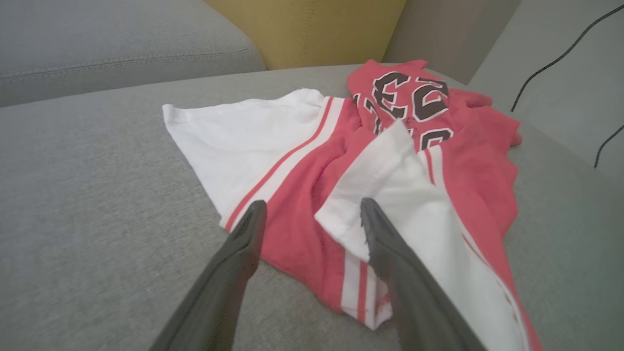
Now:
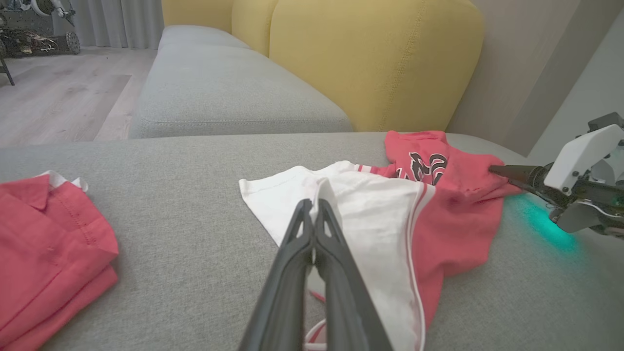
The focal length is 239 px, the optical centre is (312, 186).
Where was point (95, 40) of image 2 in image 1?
out of view
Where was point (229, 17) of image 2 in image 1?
out of view
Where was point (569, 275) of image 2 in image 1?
[572, 307]
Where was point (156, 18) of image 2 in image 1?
out of view
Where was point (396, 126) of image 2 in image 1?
[320, 55]
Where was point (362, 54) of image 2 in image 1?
out of view
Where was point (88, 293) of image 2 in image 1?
out of view
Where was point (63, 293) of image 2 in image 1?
out of view
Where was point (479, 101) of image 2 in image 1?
[422, 15]
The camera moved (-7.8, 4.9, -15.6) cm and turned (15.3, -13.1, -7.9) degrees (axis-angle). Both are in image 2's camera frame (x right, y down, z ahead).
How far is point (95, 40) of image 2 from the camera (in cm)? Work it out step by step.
Match in image 1: out of view, so can't triangulate
Estimated depth ~ 251.0 cm
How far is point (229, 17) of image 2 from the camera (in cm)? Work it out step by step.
Match in image 1: out of view, so can't triangulate
Estimated depth ~ 220.6 cm
